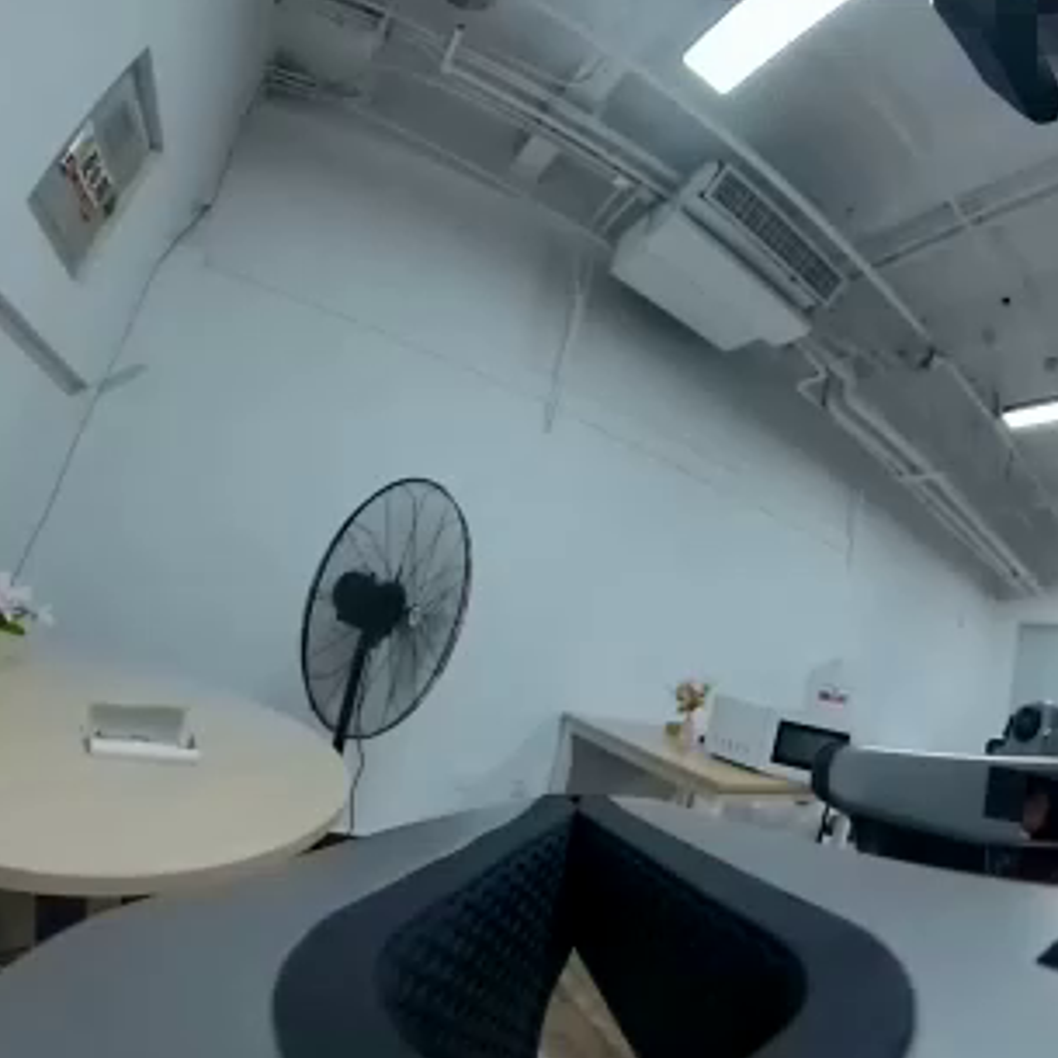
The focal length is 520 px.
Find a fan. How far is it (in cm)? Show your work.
Position in the image: (383, 608)
Opposite edges: (310, 586), (452, 643)
Apparent size = sqrt((452 - 310)^2 + (643 - 586)^2) = 153 px
Physical size: about 46.3 cm
Depth = focal length * physical size / apparent size = 520 * 46.3 / 153 = 157.4 cm
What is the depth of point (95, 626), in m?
1.555
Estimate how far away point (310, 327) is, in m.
2.019
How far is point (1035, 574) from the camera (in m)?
5.248
